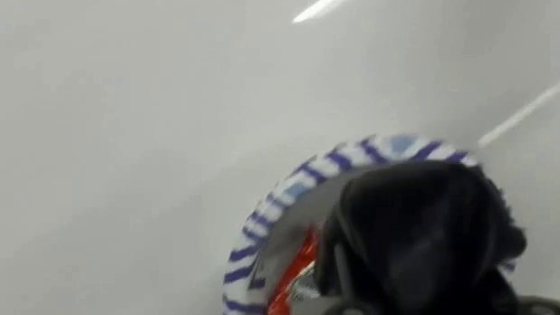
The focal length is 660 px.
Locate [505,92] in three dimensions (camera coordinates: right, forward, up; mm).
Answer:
(132, 390, 38)

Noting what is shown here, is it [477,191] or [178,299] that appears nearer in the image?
[477,191]

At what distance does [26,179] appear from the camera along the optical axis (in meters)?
0.36

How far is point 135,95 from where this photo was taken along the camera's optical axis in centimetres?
36.2

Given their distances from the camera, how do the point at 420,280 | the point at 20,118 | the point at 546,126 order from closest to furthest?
the point at 420,280 < the point at 20,118 < the point at 546,126

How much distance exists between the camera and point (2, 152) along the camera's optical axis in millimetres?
358

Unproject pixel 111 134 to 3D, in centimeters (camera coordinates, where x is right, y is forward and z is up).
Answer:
(-9.1, 36.4, 1.2)

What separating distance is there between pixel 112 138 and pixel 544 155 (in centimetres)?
25.4

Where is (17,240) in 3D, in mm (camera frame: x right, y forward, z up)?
(-144, 367, -46)

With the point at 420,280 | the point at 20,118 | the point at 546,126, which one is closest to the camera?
the point at 420,280

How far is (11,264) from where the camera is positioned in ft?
1.21

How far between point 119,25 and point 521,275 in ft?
0.93

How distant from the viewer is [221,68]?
36.6 centimetres

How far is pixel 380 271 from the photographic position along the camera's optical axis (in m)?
0.14

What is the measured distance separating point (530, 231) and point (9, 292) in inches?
12.28

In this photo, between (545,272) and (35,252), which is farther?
(545,272)

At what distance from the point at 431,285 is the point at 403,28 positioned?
0.840 ft

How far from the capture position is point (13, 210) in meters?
0.36

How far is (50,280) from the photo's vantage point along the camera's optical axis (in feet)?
1.23

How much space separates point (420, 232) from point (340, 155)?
0.15 m

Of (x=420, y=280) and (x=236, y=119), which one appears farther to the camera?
(x=236, y=119)

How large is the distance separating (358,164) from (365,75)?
0.10m

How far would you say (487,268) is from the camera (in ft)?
0.48
